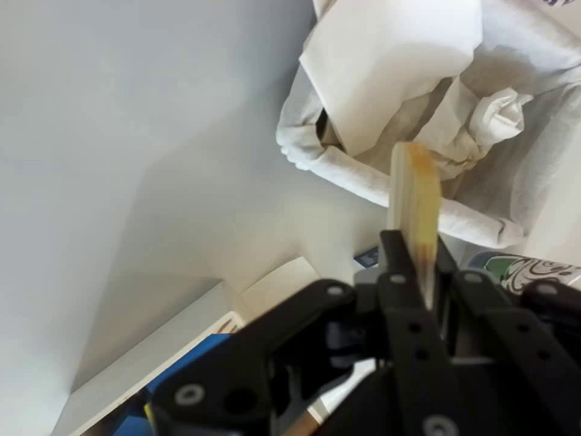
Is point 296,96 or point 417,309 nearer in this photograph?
point 417,309

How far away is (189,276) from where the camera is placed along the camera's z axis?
0.326m

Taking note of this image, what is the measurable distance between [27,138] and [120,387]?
0.163 metres

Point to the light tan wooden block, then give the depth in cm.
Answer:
[413,188], 14.9 cm

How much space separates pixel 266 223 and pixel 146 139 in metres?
0.100

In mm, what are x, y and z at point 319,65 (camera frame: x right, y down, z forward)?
(14, -75, 219)

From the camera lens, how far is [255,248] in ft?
1.096

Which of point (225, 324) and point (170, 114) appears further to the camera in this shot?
point (170, 114)

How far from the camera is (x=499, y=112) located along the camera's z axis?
0.286 meters

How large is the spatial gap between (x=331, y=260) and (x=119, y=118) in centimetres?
18.0

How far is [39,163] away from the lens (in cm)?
29.3

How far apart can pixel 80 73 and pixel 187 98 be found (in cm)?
6.4

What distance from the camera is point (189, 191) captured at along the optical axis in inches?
12.44

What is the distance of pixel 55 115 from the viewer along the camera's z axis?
29.0 centimetres

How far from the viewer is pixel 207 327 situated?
27.2cm

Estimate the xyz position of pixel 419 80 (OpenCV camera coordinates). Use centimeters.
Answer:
(9.3, -9.9, 31.4)

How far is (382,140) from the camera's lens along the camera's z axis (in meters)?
0.321

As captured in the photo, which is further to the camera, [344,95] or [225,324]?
[225,324]
